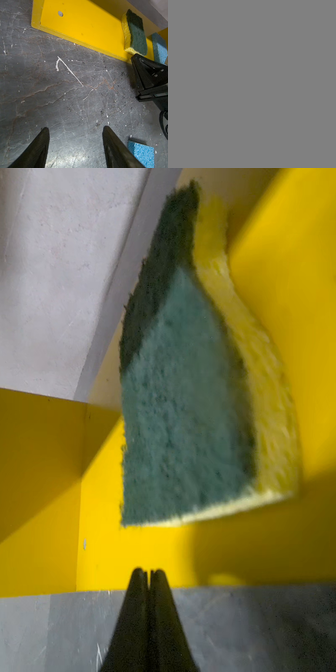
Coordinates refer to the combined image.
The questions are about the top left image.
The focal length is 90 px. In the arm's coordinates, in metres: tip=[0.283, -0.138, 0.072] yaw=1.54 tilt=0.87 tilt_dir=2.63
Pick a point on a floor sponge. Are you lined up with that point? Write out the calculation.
Floor sponge: pixel (141, 154)
Spot straight below the gripper: (57, 124)
Error right in the image ~ 0.185 m
Error up in the image ~ -0.067 m
Image right, in the arm's axes = (cos(yaw), sin(yaw)) = (cos(1.54), sin(1.54)) = (0.031, 1.000)
Image up, in the arm's axes = (-sin(yaw), cos(yaw)) = (-1.000, 0.031)
Move = error right * image right + error up * image up = 0.185 * (0.031, 1.000) + (-0.067) * (-1.000, 0.031) = (0.073, 0.183) m
Target = tip + move = (0.283, -0.138) + (0.073, 0.183) = (0.356, 0.045) m
Distance to move = sqrt(0.073**2 + 0.183**2) = 0.197 m
Lined up (within 0.02 m)? 0.197 >= 0.02, so no
